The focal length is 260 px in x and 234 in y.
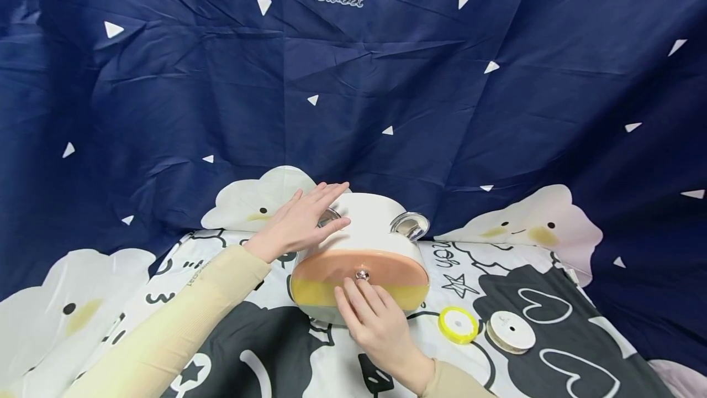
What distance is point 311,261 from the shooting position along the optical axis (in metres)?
0.399

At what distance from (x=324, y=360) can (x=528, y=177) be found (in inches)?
22.62

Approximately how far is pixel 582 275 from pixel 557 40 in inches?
22.31

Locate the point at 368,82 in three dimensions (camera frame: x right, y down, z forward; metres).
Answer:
(0.039, -0.241, 0.495)

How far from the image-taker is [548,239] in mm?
720

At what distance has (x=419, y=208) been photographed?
66.0 centimetres

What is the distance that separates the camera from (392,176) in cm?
63.2

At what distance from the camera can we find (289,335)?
51.8 centimetres

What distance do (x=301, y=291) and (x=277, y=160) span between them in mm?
317

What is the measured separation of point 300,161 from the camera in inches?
23.47

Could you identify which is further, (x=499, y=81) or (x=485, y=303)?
(x=485, y=303)

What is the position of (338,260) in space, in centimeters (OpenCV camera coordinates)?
(-1.4, 10.2, 39.2)

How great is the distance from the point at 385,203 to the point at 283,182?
0.259m

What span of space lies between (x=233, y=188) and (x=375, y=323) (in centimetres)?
49.1

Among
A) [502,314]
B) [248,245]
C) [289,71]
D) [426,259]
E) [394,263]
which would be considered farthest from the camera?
[426,259]

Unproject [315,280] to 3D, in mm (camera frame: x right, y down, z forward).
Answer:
(-51, 145, 423)

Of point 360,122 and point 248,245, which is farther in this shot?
point 360,122

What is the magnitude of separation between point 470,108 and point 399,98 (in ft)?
0.475

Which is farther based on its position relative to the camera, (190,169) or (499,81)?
(190,169)

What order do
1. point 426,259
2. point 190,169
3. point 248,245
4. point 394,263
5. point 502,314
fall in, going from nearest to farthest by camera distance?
1. point 248,245
2. point 394,263
3. point 502,314
4. point 190,169
5. point 426,259

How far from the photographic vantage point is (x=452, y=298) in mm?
601

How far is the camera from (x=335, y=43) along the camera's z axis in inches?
18.00

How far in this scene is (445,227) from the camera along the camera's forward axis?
27.08 inches
